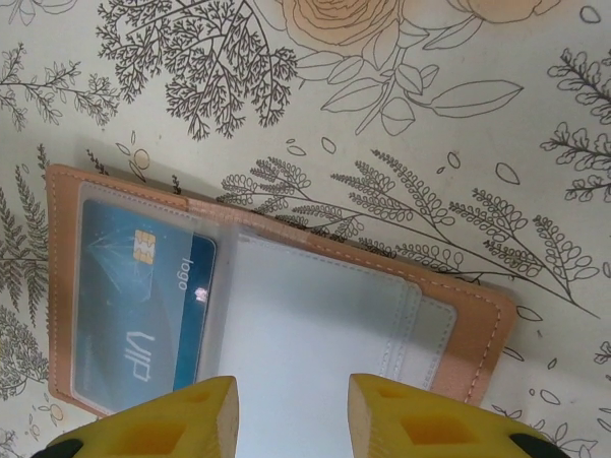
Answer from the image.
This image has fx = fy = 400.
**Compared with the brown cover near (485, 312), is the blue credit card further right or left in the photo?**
Left.

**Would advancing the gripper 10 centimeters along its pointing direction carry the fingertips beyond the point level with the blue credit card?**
Yes.

